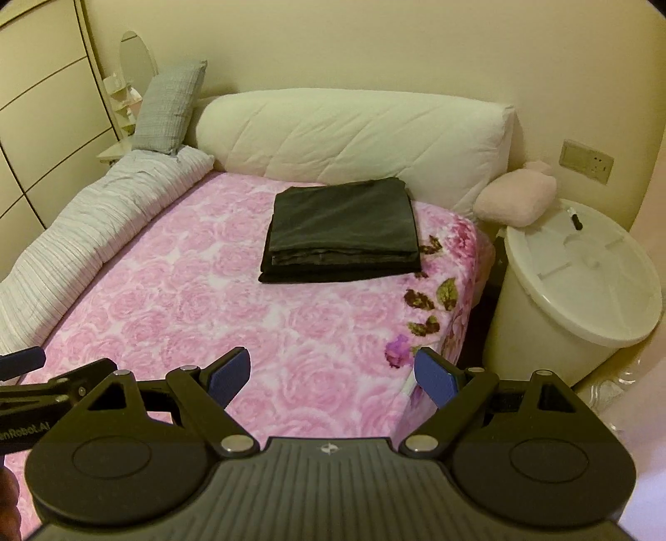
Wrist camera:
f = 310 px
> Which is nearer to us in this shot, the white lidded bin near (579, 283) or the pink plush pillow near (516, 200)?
white lidded bin
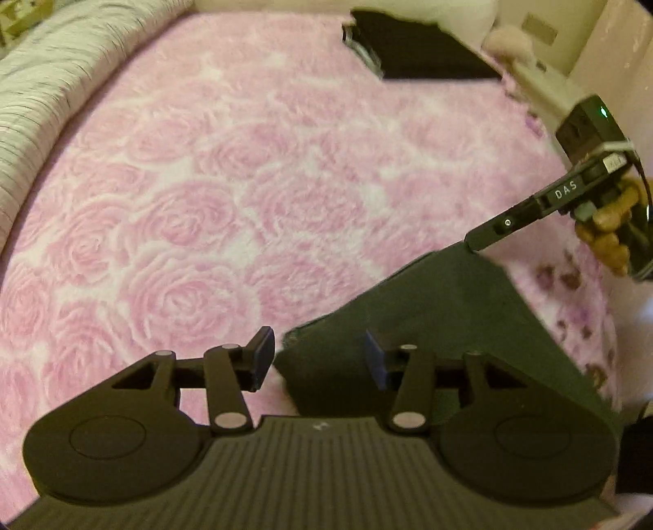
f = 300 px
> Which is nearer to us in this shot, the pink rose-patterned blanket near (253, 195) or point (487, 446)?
point (487, 446)
